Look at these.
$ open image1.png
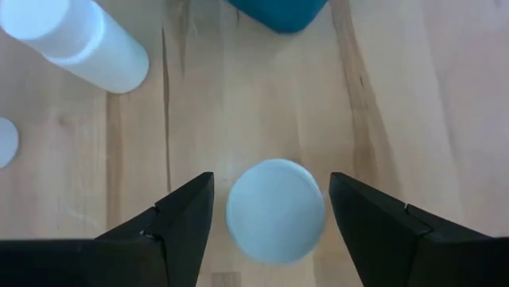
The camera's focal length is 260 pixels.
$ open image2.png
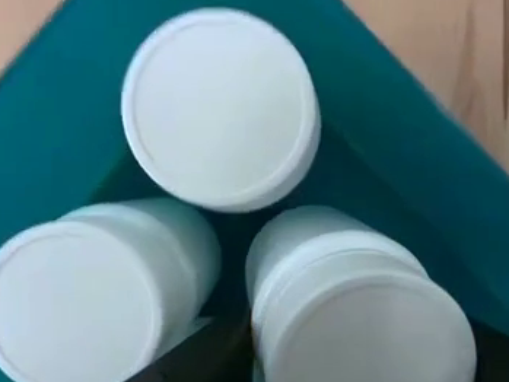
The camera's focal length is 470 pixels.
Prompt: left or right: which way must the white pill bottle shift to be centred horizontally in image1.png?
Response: Right

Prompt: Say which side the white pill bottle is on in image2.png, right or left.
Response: Right

